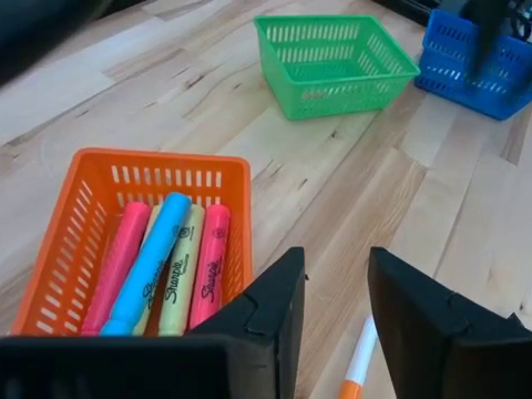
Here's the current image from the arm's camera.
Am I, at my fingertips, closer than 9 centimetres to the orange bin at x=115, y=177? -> no
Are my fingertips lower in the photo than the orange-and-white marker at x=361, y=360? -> no
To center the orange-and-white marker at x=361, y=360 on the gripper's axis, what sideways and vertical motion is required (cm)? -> right by 2.7, down by 12.8
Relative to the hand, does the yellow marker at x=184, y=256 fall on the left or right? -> left
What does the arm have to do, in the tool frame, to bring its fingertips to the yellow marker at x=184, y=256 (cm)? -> left by 9.3, down by 6.2, forward by 12.0
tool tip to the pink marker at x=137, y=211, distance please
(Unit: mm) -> 197
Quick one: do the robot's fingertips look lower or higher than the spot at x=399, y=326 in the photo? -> higher
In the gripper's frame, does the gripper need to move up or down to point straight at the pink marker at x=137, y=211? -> down
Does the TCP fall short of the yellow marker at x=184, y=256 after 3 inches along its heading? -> yes
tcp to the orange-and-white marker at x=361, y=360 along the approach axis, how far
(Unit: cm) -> 9.5
